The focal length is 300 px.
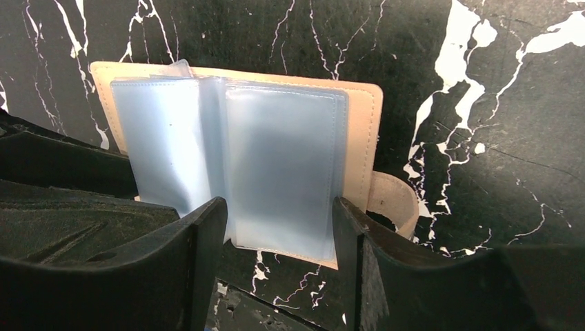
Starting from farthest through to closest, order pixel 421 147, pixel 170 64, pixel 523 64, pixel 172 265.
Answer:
pixel 170 64
pixel 421 147
pixel 523 64
pixel 172 265

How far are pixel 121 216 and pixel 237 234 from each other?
0.207ft

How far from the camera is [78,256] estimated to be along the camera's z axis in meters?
0.128

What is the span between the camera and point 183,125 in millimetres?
147

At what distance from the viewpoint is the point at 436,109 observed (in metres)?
0.122

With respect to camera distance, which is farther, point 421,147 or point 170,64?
point 170,64

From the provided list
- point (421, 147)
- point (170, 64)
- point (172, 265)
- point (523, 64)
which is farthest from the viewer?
point (170, 64)

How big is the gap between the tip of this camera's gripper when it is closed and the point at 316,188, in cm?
2.1

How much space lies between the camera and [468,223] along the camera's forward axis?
13.5 cm

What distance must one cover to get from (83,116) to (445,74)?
22.3 centimetres

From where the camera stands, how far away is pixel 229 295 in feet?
0.741

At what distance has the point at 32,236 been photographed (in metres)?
0.117

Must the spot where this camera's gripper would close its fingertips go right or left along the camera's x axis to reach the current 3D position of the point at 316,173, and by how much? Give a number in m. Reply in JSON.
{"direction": "right", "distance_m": 0.019}

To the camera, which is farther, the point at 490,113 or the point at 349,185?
the point at 349,185

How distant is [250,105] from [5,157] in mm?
120

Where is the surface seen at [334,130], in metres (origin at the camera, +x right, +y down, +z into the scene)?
(0.018, -0.017, 0.134)

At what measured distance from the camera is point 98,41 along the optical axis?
6.80 inches

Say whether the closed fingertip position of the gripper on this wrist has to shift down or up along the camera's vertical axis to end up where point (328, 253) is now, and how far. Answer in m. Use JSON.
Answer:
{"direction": "down", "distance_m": 0.029}

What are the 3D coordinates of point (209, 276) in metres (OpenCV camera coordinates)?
(-0.034, 0.044, 0.121)

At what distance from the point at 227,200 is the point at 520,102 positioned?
141 millimetres

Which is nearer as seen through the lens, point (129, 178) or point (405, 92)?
point (405, 92)

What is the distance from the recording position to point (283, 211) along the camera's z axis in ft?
0.529

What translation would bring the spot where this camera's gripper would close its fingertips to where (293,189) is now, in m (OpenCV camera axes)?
(0.008, -0.007, 0.004)

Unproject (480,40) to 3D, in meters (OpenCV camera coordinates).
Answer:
(0.068, -0.046, 0.107)

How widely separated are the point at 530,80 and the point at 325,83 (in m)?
0.076

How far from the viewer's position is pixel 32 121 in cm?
22.9

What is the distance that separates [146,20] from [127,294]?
0.483 feet
